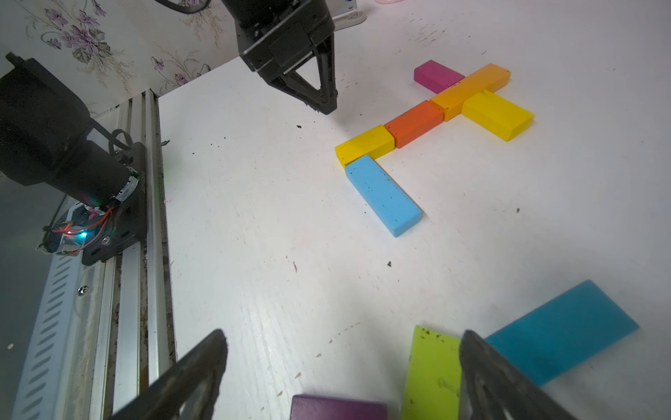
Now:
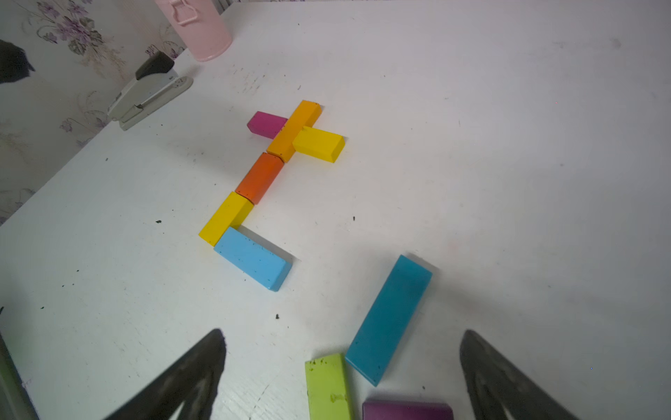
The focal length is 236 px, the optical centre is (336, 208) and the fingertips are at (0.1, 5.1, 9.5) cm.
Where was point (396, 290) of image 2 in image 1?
[568, 318]
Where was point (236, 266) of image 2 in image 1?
[361, 194]
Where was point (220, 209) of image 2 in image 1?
[363, 135]
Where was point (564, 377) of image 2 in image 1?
out of view
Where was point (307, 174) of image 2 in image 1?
[467, 140]
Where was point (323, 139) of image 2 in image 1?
[507, 110]
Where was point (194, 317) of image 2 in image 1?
[305, 220]
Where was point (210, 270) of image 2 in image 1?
[333, 187]
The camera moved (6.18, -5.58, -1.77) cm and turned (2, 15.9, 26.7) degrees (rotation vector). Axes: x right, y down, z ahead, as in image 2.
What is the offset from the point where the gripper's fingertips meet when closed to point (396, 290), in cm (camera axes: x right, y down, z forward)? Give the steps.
Match in image 1: (568, 318)
Lens distortion: small
Without the rotation = (568, 318) rotated by (-2, -15.9, -26.7) degrees = (487, 223)
Shift in x = 487 - 396 = 91 px
Pixels from centre = 487 - 336 = 151 px
Depth = (focal length * move right - pixels from centre * move ahead) / shift = (236 * 6.18 - 151 * (-1.77)) / 91 = (1458.48 - (-267.27)) / 91 = 1725.75 / 91 = 19.0 cm
Right of the camera ~ 4.8 cm
Down from the camera ~ 6.1 cm
From the fingertips = (right, down, depth) - fingertips = (4.8, 6.1, 19.0) - (0.1, 5.1, 9.5) = (4.7, 1.0, 9.5) cm
If I closed now, would that point be between the fingertips? no
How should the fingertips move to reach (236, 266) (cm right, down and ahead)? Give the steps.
Match in image 1: (361, 194)
Lens distortion: small, but non-square pixels can throw off triangulation
Depth by eye ~ 23.9 cm
Right of the camera ~ -10.2 cm
Down from the camera ~ 5.5 cm
From the fingertips = (right, down, depth) - fingertips = (-10.2, 5.5, 23.9) - (0.1, 5.1, 9.5) = (-10.3, 0.4, 14.4) cm
If I closed now, would that point be between the fingertips? no
